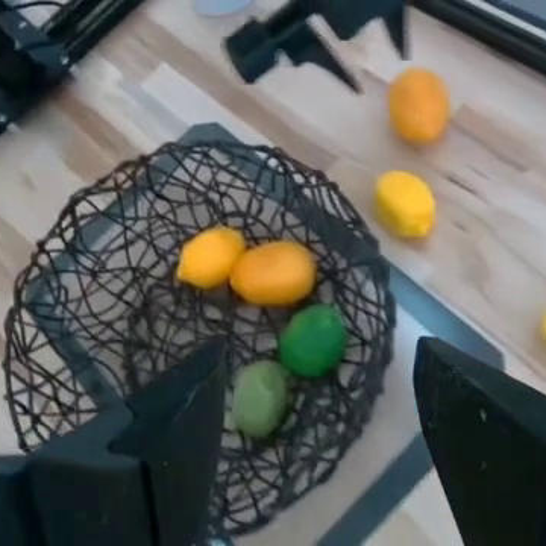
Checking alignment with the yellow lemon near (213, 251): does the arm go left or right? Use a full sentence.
From the hand's current position, the yellow lemon near (213, 251) is to the left.
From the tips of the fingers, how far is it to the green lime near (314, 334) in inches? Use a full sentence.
The green lime near (314, 334) is located 11.4 inches from the end effector's fingertips.
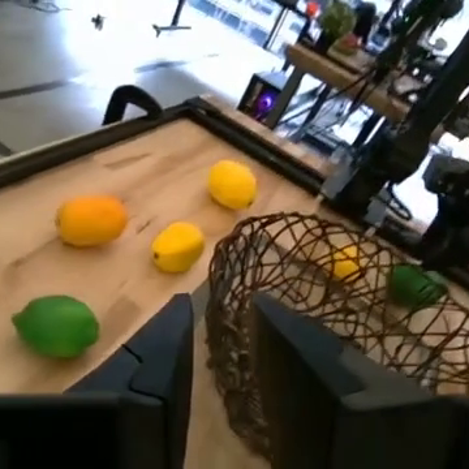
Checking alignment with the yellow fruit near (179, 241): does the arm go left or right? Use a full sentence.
From the hand's current position, the yellow fruit near (179, 241) is to the left.
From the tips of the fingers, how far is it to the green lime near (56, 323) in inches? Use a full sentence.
The green lime near (56, 323) is located 10.1 inches from the end effector's fingertips.
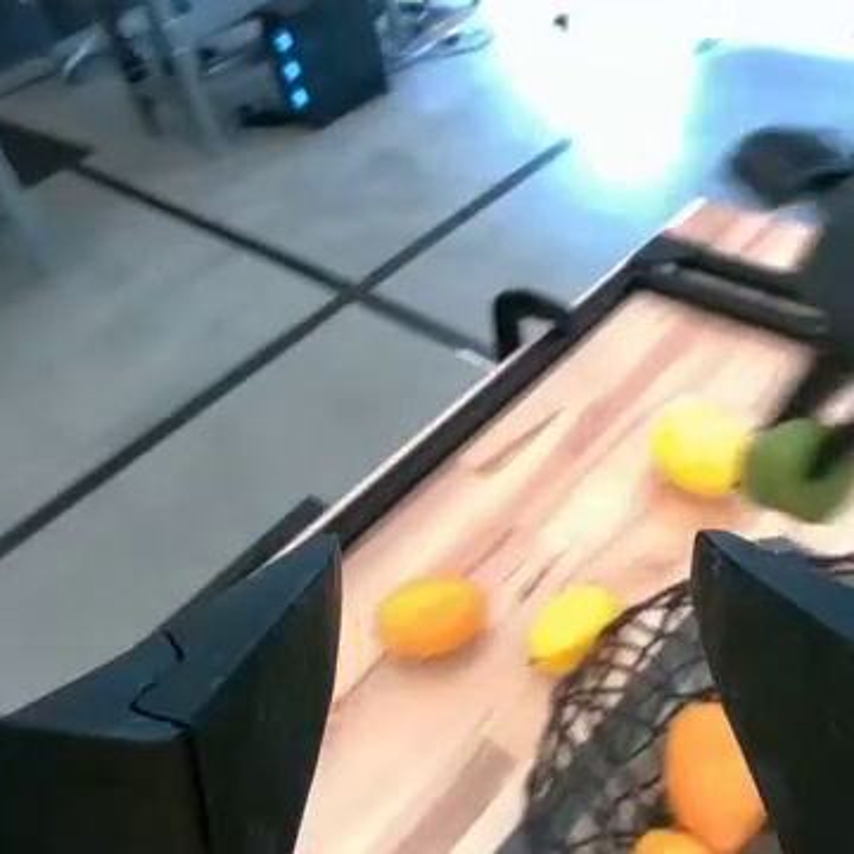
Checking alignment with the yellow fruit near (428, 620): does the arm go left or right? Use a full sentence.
From the hand's current position, the yellow fruit near (428, 620) is to the left.
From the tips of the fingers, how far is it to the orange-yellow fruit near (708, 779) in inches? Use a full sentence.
The orange-yellow fruit near (708, 779) is located 14.6 inches from the end effector's fingertips.
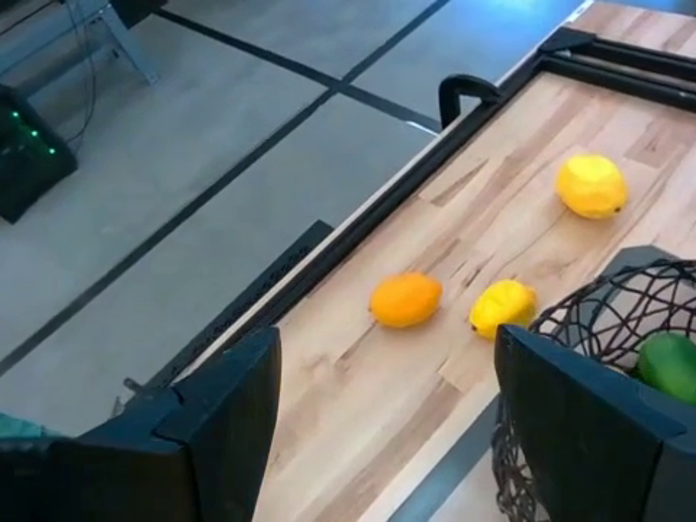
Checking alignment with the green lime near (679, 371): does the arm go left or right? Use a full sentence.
From the hand's current position, the green lime near (679, 371) is to the right.
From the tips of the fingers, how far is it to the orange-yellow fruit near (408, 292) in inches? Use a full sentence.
The orange-yellow fruit near (408, 292) is located 15.5 inches from the end effector's fingertips.
